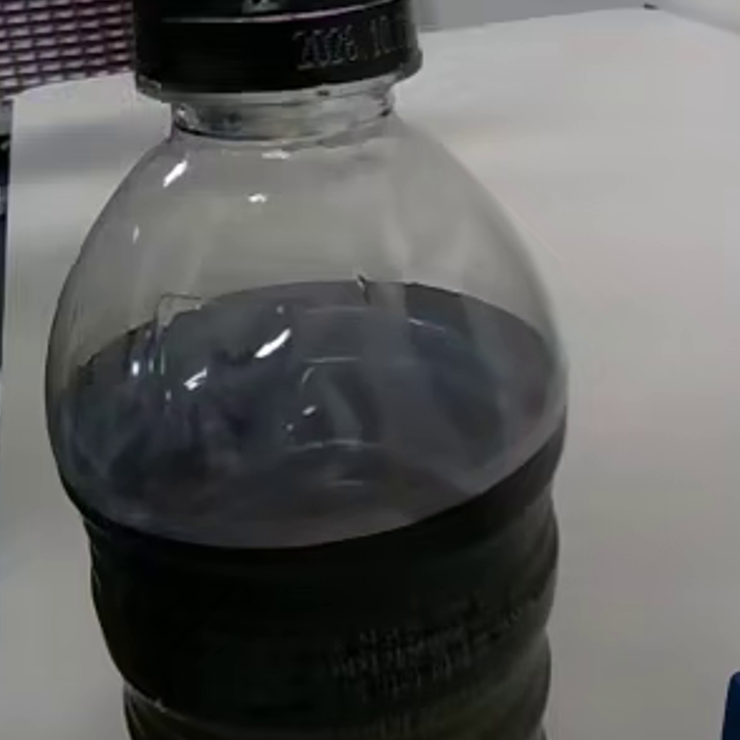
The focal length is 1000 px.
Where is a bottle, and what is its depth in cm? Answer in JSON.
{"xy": [310, 429], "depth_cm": 10.6}
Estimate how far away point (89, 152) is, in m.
0.66
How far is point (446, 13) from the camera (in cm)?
148.1
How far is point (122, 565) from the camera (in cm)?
11.9
